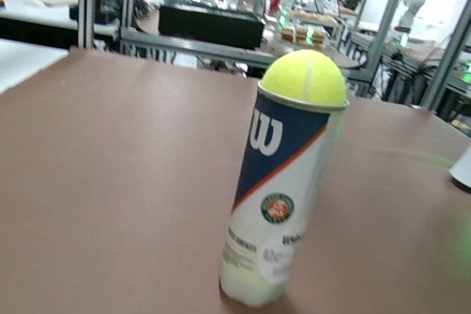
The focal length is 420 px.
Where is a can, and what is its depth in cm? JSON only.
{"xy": [293, 134], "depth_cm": 32.8}
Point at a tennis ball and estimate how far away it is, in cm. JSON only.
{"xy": [302, 75], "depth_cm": 31.4}
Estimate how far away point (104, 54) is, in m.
1.341
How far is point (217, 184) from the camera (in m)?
0.659
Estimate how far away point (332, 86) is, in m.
0.313
